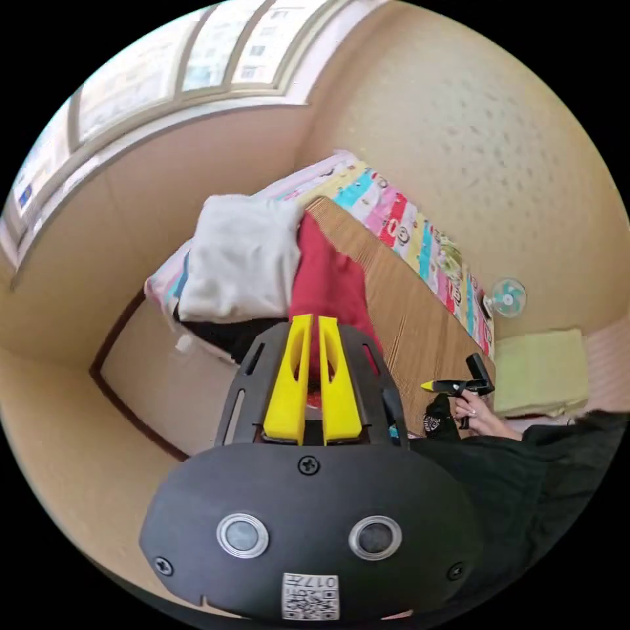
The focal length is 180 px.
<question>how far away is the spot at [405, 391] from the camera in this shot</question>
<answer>about 0.711 metres</answer>
